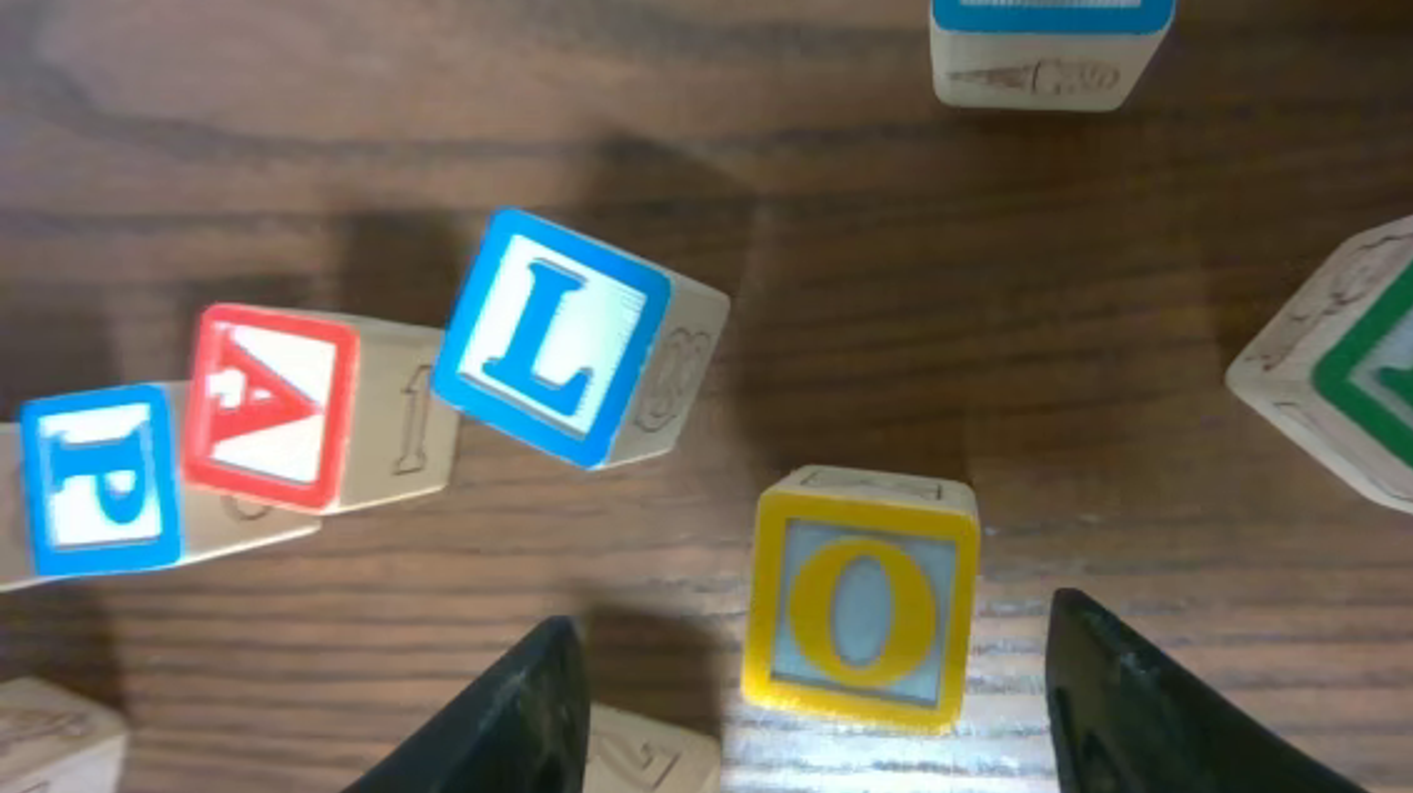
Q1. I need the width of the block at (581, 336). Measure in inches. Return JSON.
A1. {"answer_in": 1.6}

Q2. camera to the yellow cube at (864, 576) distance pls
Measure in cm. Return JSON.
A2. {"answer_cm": 10.6}

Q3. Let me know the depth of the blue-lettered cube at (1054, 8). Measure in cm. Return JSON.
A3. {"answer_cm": 10.3}

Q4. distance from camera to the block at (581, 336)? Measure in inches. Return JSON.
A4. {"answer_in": 4.5}

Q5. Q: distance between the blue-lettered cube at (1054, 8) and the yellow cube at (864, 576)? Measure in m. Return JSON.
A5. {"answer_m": 0.077}

